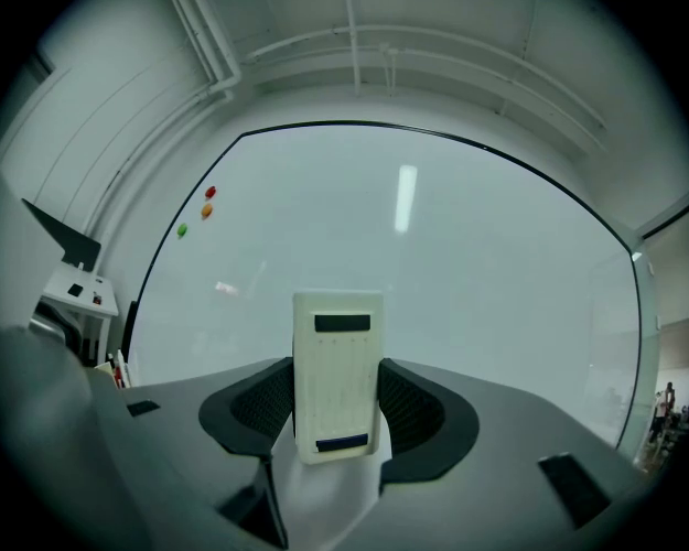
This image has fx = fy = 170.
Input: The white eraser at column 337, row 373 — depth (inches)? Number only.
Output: 3.2
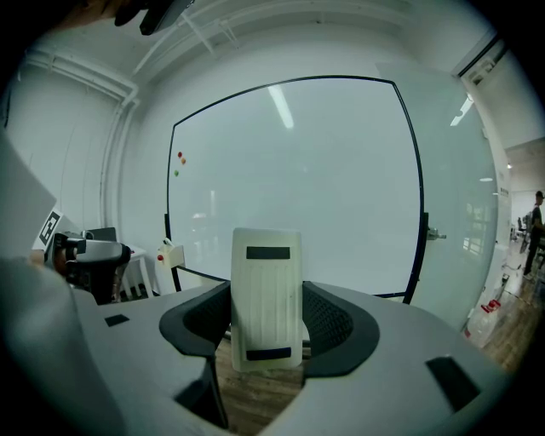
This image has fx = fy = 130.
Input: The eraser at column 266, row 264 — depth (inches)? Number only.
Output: 3.8
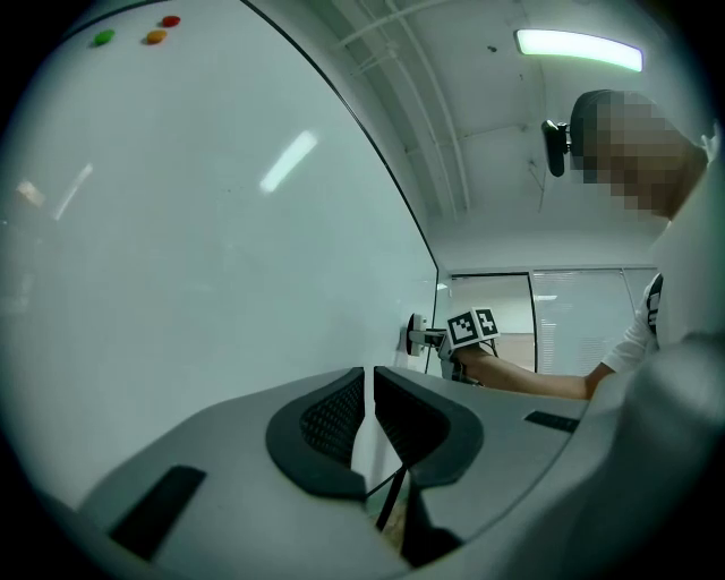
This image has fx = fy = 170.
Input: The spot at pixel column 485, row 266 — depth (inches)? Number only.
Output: 70.9
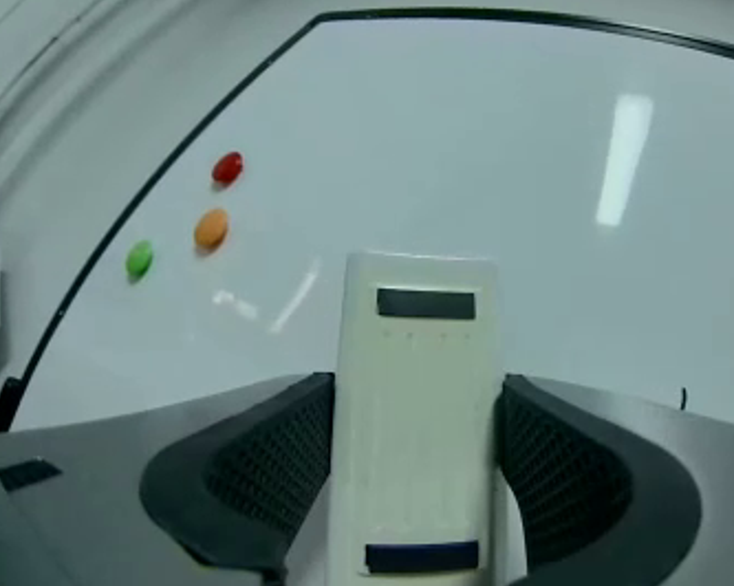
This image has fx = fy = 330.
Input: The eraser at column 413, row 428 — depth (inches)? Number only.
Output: 3.8
